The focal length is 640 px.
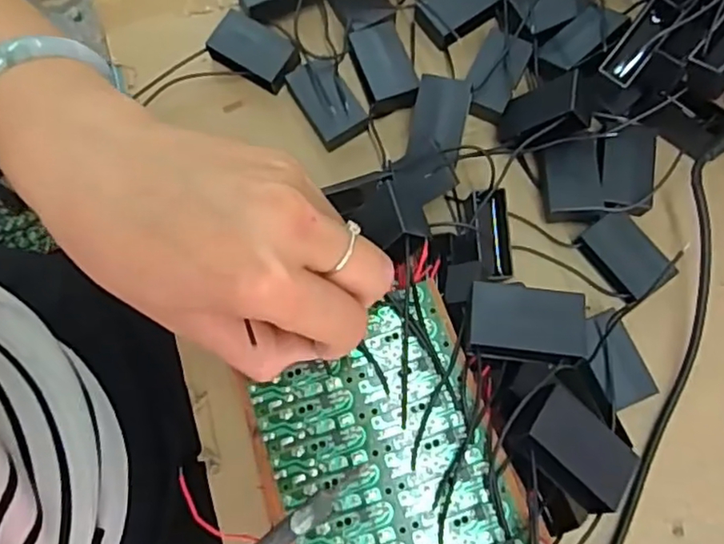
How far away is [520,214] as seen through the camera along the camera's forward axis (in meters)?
0.365

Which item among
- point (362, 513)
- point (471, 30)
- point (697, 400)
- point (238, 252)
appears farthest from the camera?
point (471, 30)

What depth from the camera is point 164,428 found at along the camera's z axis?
0.474 metres

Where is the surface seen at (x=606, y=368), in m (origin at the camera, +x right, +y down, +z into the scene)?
(0.125, 0.049, 0.327)

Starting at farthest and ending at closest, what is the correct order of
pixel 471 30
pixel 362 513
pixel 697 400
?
pixel 471 30 > pixel 697 400 > pixel 362 513

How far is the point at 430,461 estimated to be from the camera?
0.882 feet

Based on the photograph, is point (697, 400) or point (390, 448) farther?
point (697, 400)

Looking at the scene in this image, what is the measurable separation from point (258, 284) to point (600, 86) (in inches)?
9.88

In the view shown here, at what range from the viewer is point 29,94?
0.231 metres

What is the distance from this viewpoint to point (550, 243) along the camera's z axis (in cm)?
36.0

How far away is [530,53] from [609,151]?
7.4 cm

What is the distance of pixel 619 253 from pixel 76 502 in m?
0.326

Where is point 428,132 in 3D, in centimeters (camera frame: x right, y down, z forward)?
(3.9, -8.1, 37.0)

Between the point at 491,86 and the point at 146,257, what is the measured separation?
239 millimetres

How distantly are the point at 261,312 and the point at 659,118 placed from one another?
27.2 centimetres

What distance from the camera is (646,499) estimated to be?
33.1 cm

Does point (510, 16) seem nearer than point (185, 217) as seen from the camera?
No

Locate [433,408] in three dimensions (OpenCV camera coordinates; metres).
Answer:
(0.030, 0.058, 0.274)

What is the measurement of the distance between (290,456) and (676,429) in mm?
208

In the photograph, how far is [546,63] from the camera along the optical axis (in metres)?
0.366

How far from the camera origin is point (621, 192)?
13.83 inches

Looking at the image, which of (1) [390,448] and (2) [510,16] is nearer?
(1) [390,448]

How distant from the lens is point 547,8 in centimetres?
37.0
